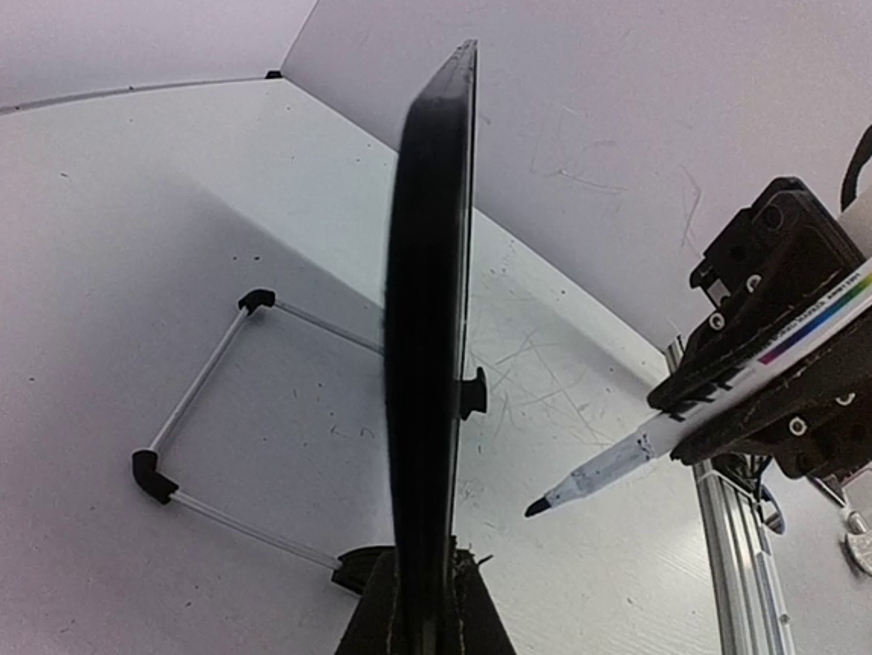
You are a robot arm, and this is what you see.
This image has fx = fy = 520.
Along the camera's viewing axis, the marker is 112 mm out.
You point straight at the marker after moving 127 mm right and 45 mm up.
